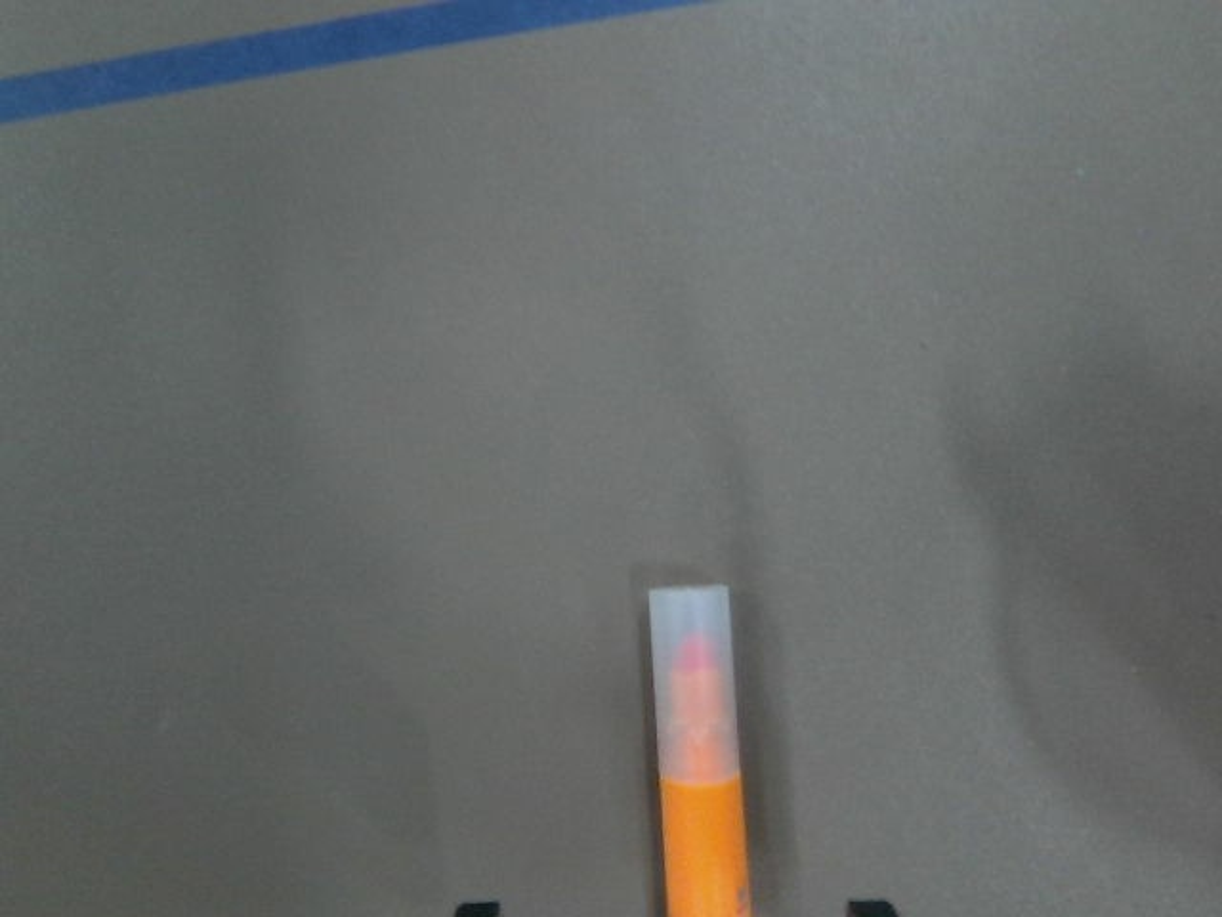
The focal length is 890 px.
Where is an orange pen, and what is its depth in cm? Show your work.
Position in the image: (690, 616)
Opposite edges: (659, 754), (738, 750)
Span in pixels = sqrt((738 - 659)^2 + (754 - 750)^2) = 79 px
Physical span: about 1.5 cm
Distance = focal length * physical span / span in pixels = 890 * 1.5 / 79 = 16.9 cm
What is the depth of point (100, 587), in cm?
18.3
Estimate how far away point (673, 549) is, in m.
0.180
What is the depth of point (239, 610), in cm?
18.2
